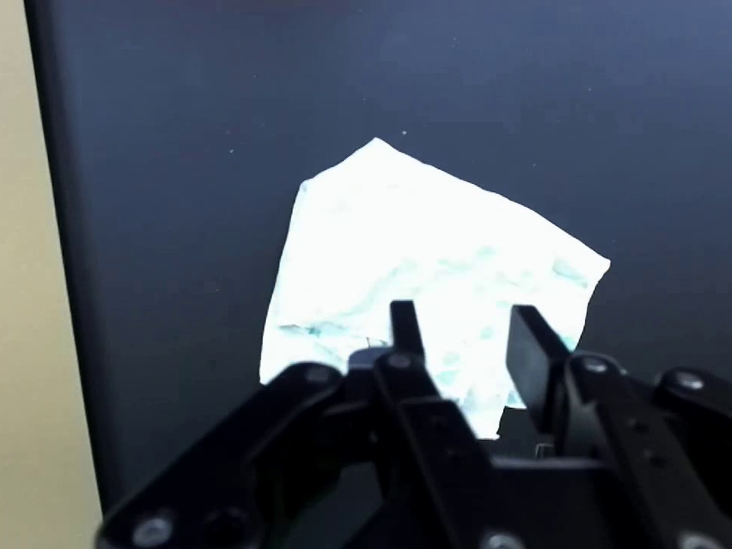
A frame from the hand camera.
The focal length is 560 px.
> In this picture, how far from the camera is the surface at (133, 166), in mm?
370 millimetres.
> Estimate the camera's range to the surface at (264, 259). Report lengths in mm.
389 millimetres.
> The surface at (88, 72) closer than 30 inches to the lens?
Yes.
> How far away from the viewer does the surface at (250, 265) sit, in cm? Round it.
39 centimetres.
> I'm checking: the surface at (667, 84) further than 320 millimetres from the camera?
Yes.
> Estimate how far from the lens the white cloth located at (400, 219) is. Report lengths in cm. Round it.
39 centimetres.
